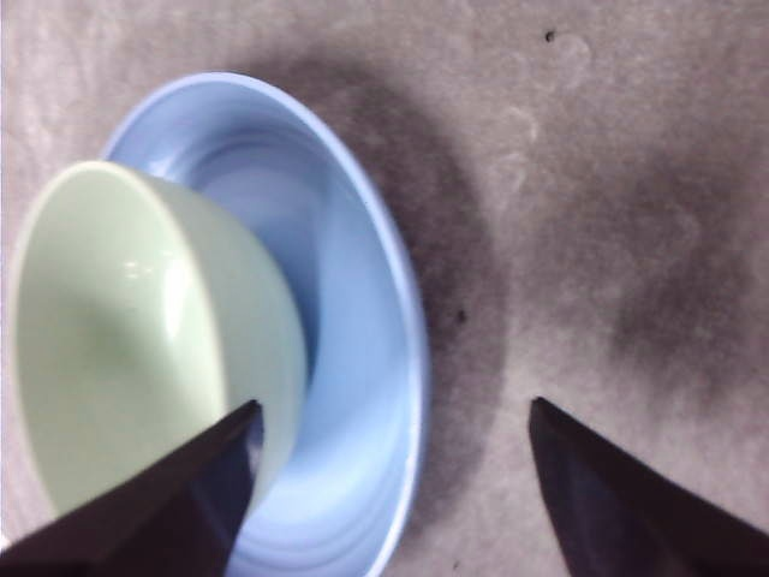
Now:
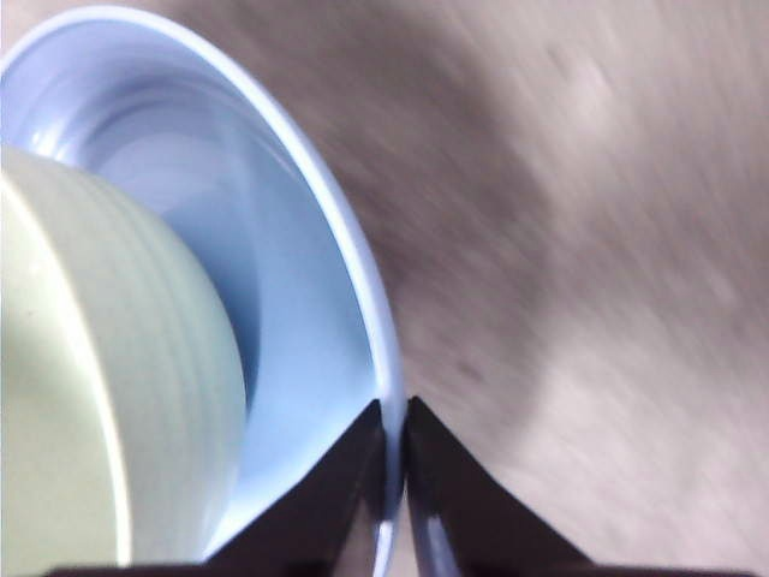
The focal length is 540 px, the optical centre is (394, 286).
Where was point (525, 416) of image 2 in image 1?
[508, 354]
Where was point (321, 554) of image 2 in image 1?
on the gripper
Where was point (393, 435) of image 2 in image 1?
moved
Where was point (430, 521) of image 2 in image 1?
on the gripper
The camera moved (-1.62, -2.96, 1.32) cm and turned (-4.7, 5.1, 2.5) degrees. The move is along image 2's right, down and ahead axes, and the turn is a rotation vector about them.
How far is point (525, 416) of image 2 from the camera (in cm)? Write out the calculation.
Match in image 1: (508, 354)
Lens distortion: small
With the camera's turn undone = (508, 354) rotated by (4.7, -5.1, -2.5) degrees = (460, 305)
Shift in y = 305 - 416 = -111 px
Pixels from centre = 305 - 286 = 19 px
Depth = (focal length * move down - pixels from centre * move ahead) / shift = (540 * (-2.96) - 19 * 1.32) / (-111) = (-1598.4 - 25.08) / (-111) = -1623.48 / (-111) = 14.6 cm
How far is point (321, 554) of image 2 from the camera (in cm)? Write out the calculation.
Match in image 1: it moves with the camera, so can't triangulate
Estimated depth ~ 6.8 cm
